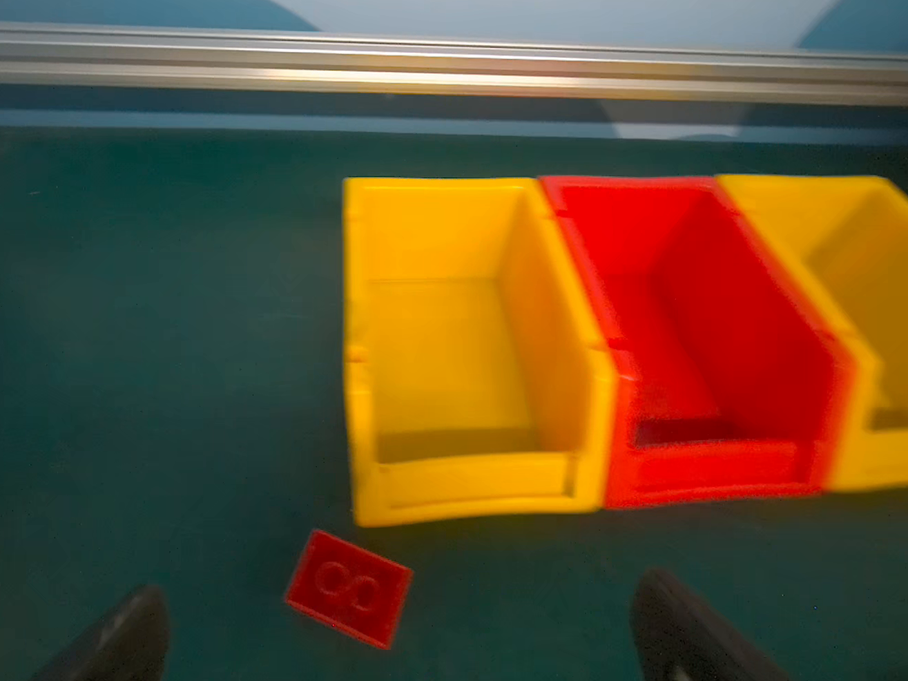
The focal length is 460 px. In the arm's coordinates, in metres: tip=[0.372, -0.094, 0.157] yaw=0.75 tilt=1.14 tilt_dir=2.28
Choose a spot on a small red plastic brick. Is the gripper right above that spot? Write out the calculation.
Small red plastic brick: pixel (349, 586)
Going straight down, the gripper lands at: (372, 640)
Gap right in the image ≈ -0.011 m
Gap up in the image ≈ 0.019 m
Image right, in the arm's axes = (cos(yaw), sin(yaw)) = (cos(0.75), sin(0.75)) = (0.732, 0.682)
Image up, in the arm's axes = (-sin(yaw), cos(yaw)) = (-0.682, 0.732)
Move = gap right · image right + gap up · image up = -0.011 · (0.732, 0.682) + 0.019 · (-0.682, 0.732) = (-0.021, 0.006) m
Target = tip + move = (0.372, -0.094) + (-0.021, 0.006) = (0.351, -0.088) m
Distance to move = √((-0.021)² + 0.006²) = 0.022 m
Lined up (within 0.02 m)? 0.022 ≥ 0.02, so no
